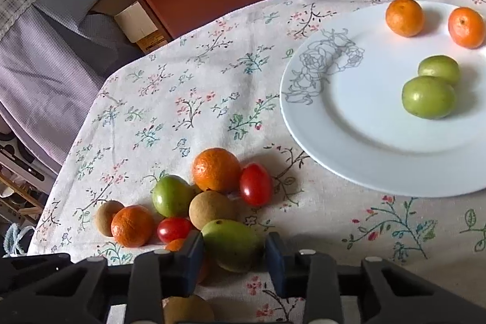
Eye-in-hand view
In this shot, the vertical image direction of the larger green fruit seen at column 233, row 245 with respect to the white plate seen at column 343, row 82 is down.
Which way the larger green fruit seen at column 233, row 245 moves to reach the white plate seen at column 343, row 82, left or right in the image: right.
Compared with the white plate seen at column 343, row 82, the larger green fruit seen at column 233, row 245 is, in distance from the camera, closer.
